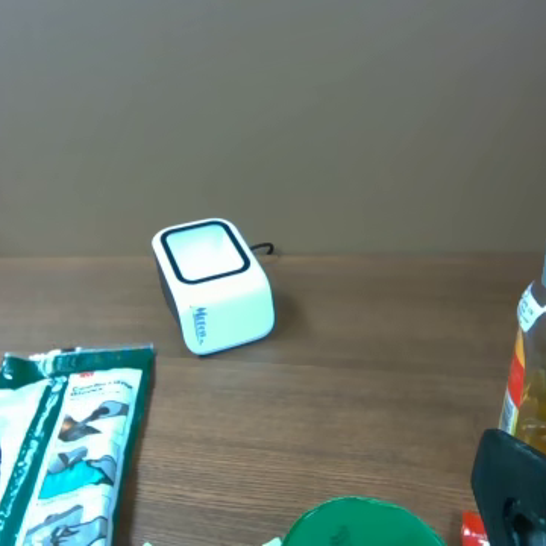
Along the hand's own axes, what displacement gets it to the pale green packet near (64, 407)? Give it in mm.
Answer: 134 to the left; 181 down; 229 forward
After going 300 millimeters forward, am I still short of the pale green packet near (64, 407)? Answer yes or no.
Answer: no
